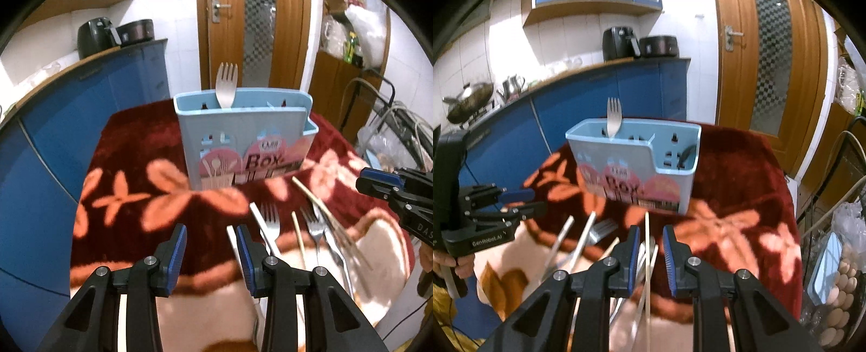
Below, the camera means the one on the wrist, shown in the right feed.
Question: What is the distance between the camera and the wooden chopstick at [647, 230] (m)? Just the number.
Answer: 0.214

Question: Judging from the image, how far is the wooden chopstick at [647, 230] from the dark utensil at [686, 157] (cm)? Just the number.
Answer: 11.9

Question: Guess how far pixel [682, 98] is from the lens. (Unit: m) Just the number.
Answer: 1.308

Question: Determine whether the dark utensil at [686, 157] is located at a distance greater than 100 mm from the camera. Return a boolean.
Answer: True

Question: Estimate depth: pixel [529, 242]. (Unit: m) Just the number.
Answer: 0.216

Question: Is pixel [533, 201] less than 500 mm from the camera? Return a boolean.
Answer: True

